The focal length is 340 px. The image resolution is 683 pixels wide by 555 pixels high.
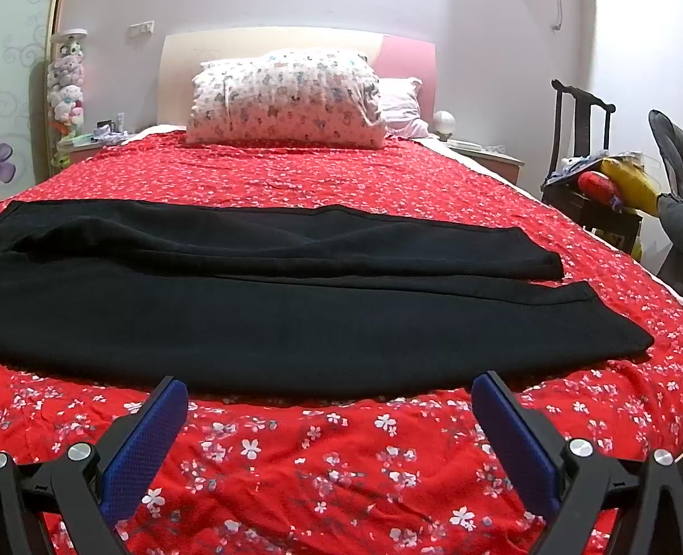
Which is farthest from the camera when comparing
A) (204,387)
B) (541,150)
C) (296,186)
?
(541,150)

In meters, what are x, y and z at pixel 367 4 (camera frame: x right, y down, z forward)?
(0.150, -1.443, 1.382)

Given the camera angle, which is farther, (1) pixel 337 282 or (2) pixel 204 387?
(1) pixel 337 282

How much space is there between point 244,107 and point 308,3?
99.1cm

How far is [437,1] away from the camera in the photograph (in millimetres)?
1383

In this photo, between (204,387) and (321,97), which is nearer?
(204,387)

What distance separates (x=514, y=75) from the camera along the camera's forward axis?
5.205ft

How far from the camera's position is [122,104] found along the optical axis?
1452 millimetres

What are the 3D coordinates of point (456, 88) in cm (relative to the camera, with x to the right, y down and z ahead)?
(64.1, -104.4, 161.2)

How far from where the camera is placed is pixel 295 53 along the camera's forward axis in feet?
3.280

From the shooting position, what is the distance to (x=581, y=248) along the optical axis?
0.431 metres

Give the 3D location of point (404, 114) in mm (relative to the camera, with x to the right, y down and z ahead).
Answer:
(282, -725, 1387)

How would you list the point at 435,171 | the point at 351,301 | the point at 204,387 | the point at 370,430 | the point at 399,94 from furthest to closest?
1. the point at 399,94
2. the point at 435,171
3. the point at 351,301
4. the point at 204,387
5. the point at 370,430

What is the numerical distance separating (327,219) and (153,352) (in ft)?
0.914

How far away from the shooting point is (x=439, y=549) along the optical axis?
0.097m

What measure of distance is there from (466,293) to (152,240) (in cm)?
29.9

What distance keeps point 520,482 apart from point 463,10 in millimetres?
2157

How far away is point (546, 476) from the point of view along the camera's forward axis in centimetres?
6.1

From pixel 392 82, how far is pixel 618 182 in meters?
1.138

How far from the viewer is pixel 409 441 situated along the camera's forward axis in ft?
0.456

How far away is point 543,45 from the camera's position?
1500mm

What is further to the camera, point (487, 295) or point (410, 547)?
point (487, 295)

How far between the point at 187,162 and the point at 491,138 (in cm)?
167.3
